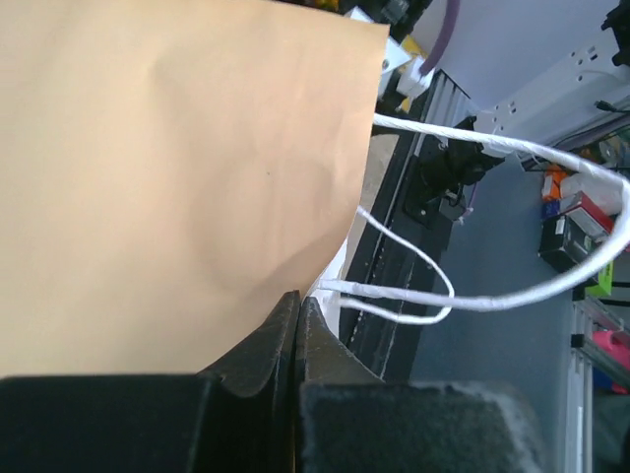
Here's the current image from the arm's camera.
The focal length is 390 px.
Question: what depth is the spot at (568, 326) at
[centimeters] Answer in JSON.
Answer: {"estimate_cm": 82}

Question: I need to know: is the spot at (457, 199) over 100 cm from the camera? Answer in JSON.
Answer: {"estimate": false}

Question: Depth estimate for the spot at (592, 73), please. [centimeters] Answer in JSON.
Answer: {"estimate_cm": 42}

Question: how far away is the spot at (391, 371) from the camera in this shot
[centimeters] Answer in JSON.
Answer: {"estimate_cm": 55}

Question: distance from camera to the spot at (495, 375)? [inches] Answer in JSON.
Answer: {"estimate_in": 26}

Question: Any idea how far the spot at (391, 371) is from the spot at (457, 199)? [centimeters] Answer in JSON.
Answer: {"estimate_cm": 34}

